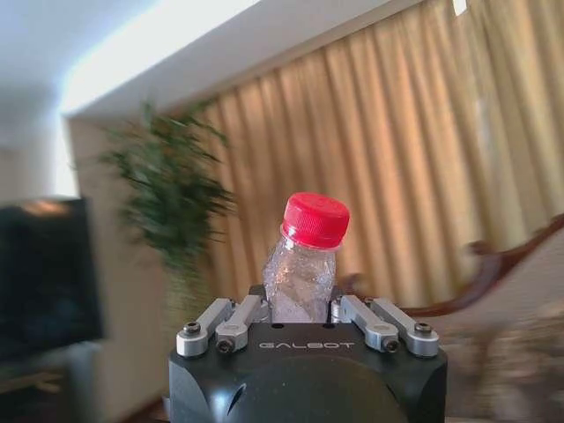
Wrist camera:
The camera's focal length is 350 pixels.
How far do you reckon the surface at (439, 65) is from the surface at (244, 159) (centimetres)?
~144.1 cm
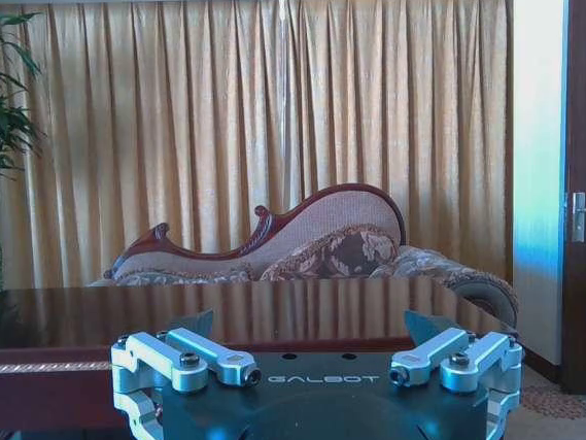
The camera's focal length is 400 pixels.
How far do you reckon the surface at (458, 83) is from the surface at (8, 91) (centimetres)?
~300.9 cm
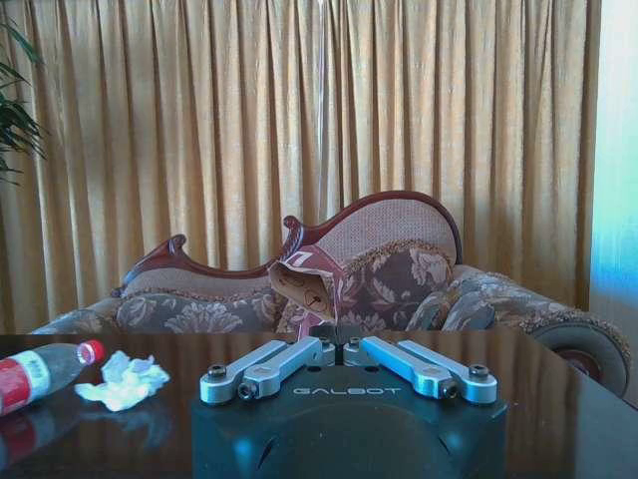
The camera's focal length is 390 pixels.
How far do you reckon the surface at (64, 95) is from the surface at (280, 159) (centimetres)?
~138.5 cm
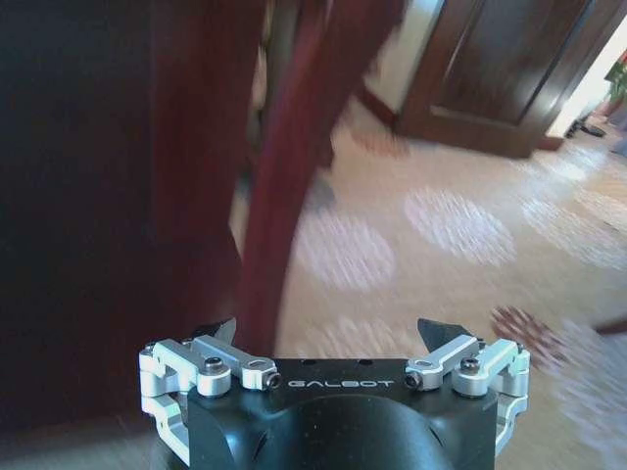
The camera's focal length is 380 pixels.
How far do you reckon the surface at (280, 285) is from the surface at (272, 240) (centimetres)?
~7.9 cm
